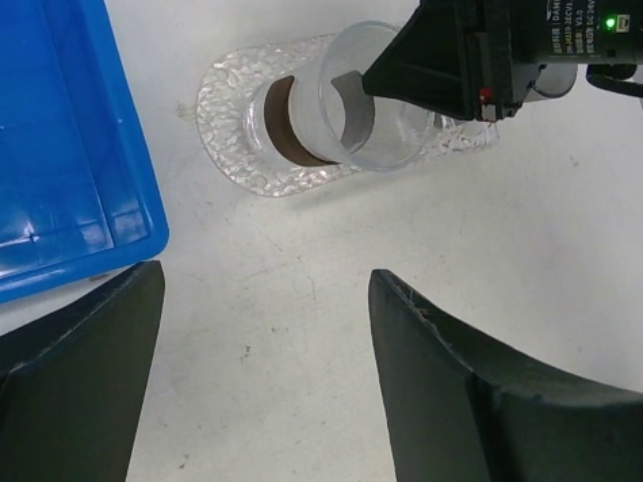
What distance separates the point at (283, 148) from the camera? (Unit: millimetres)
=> 332
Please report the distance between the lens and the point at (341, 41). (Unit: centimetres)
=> 28.8
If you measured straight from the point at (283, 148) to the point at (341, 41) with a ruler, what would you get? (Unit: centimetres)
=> 7.6
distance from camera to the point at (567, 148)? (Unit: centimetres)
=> 61.2
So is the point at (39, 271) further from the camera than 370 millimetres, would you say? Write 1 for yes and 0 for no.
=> 0
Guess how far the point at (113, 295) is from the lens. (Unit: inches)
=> 4.5
